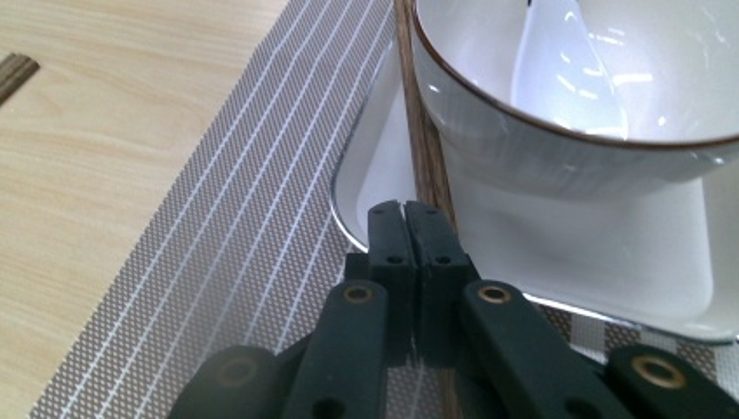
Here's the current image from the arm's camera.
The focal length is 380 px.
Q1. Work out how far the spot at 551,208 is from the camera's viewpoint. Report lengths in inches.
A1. 6.0 in.

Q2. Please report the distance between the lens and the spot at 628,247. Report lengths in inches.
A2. Around 5.7 in.

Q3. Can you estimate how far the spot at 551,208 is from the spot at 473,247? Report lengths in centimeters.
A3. About 3.7 cm apart.

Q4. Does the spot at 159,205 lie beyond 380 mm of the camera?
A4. No.

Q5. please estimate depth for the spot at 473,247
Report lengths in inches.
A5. Roughly 5.8 in from the viewpoint.

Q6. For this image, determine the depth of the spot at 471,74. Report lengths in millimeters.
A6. The spot at 471,74 sits about 162 mm away.

